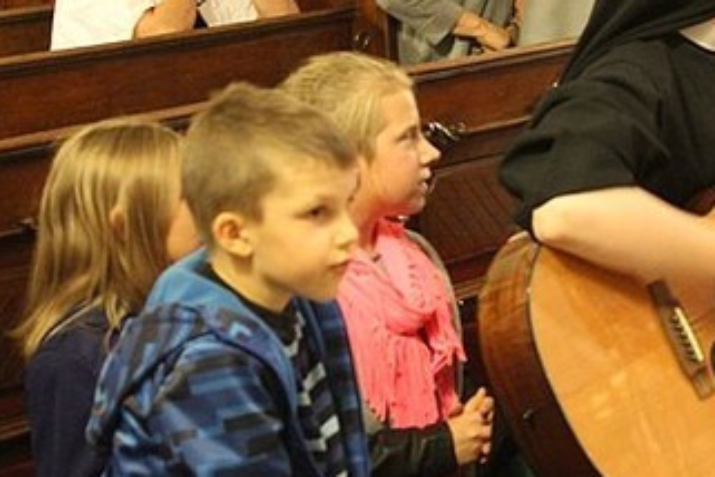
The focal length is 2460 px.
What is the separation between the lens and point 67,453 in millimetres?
3715

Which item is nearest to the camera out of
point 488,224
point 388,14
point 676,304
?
point 676,304

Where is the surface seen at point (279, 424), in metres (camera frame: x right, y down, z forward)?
(-0.10, 0.23, 3.08)

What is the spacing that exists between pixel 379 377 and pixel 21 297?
70 centimetres

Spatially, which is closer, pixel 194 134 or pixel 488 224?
pixel 194 134

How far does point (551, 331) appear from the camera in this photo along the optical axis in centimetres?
354

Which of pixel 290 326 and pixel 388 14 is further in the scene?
pixel 388 14

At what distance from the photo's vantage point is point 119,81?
582 centimetres

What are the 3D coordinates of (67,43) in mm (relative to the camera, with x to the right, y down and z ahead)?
(-730, -493, 6290)

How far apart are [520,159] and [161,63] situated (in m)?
2.39

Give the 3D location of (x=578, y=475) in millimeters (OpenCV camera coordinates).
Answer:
(325, 350, 3621)

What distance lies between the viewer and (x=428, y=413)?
154 inches

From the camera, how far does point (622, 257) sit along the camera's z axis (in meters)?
3.54

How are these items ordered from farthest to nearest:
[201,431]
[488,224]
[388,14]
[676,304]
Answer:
[388,14] > [488,224] > [676,304] > [201,431]

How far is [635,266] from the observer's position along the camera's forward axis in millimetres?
3557

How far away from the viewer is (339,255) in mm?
3100

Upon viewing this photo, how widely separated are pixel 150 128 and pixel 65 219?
19 cm

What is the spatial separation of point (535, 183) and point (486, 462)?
45.4 inches

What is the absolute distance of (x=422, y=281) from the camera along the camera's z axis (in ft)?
13.1

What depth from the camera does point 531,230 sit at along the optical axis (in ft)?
11.9

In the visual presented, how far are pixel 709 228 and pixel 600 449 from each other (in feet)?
1.20

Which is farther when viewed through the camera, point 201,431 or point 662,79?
point 662,79

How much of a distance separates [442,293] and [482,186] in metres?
1.35
